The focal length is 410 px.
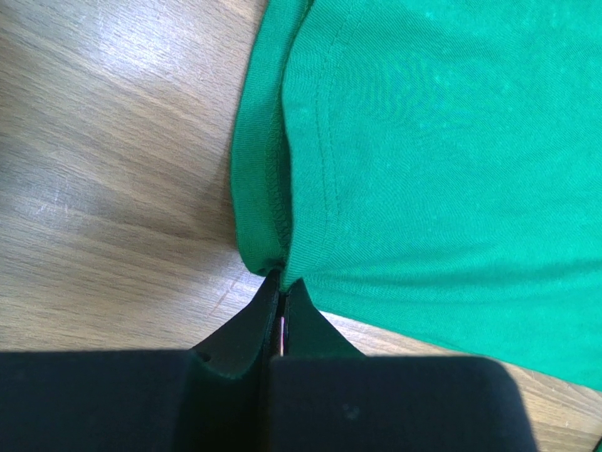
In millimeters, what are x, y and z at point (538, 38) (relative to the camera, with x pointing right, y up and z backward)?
(112, 89, -192)

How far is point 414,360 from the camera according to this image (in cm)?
3.3

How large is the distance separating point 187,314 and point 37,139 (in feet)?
0.28

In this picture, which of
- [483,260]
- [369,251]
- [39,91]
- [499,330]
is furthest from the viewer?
[499,330]

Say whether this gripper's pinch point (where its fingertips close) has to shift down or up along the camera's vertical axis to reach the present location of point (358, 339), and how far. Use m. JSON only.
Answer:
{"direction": "down", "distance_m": 0.037}

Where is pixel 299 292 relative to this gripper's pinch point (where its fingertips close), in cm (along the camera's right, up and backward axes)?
(0.5, 0.1, 2.9)

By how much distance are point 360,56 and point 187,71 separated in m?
0.07

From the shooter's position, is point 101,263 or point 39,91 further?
point 101,263

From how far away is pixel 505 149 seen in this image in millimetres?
203

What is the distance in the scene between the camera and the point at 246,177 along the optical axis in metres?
0.16

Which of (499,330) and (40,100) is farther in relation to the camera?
(499,330)

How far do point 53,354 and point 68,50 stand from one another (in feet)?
0.42

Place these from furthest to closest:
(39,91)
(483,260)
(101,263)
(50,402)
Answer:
(483,260) → (101,263) → (39,91) → (50,402)

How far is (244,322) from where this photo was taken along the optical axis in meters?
0.10

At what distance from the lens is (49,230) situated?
5.57 inches

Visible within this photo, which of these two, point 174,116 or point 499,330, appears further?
point 499,330

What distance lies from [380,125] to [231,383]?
152 mm

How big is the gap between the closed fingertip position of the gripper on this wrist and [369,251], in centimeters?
4.9

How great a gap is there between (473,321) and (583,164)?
4.19 inches

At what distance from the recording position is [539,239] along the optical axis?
224mm

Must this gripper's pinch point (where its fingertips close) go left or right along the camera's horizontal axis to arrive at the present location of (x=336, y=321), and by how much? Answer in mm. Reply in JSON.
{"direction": "right", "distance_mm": 22}

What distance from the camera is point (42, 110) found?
0.431ft

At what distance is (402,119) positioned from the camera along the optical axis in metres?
0.18

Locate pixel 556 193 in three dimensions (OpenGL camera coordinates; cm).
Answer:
(14.0, 1.8, -22.2)

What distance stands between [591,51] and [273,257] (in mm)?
191

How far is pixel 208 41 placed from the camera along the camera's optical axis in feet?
0.47

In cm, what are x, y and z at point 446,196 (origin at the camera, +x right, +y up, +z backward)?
(7.0, 1.4, -19.5)
